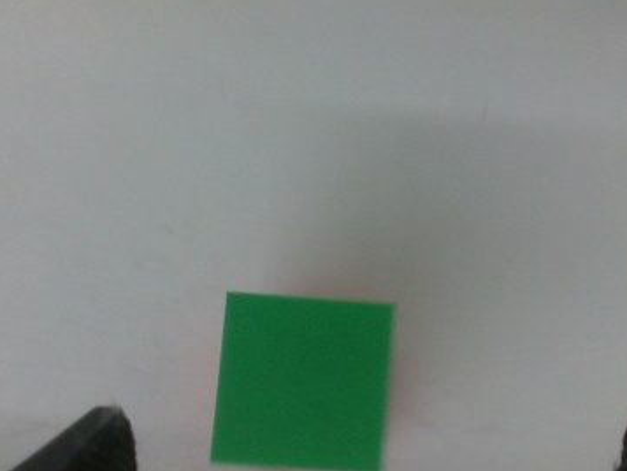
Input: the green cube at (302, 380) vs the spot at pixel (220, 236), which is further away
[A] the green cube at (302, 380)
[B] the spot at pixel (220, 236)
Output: B
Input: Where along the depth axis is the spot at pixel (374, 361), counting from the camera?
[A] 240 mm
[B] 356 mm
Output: A
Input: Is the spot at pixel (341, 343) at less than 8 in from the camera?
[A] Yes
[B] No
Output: B
